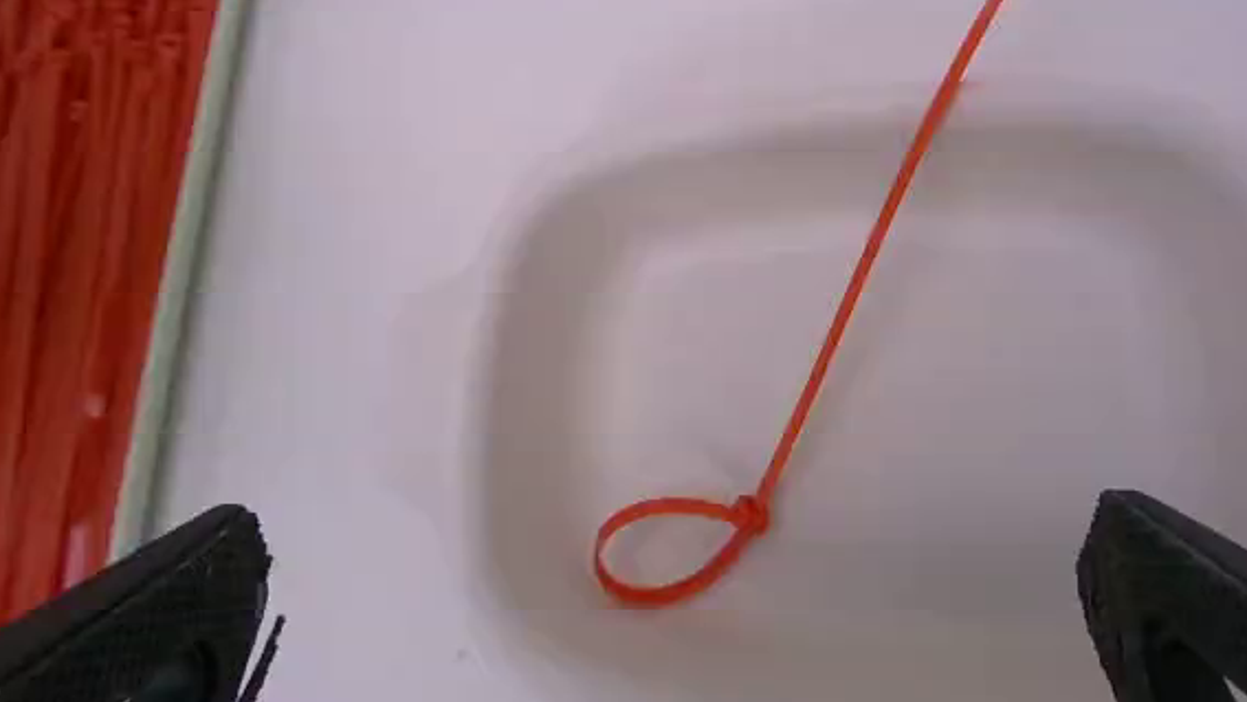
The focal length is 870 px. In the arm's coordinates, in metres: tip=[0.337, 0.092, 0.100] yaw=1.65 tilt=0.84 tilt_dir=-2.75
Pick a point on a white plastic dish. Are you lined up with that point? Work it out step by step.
White plastic dish: at (1111, 333)
Going straight down, the gripper lands at: (854, 537)
Error right in the picture ≈ 0.066 m
Error up in the picture ≈ 0.047 m
Picture right, in the arm's axes = (cos(yaw), sin(yaw)) = (cos(1.65), sin(1.65)) = (-0.079, 0.997)
Picture up, in the arm's axes = (-sin(yaw), cos(yaw)) = (-0.997, -0.079)
Move = error right × picture right + error up × picture up = 0.066 × (-0.079, 0.997) + 0.047 × (-0.997, -0.079) = (-0.052, 0.062) m
Target = tip + move = (0.337, 0.092) + (-0.052, 0.062) = (0.285, 0.154) m
Distance to move = √((-0.052)² + 0.062²) = 0.081 m
Lined up (within 0.02 m)? 0.081 ≥ 0.02, so no
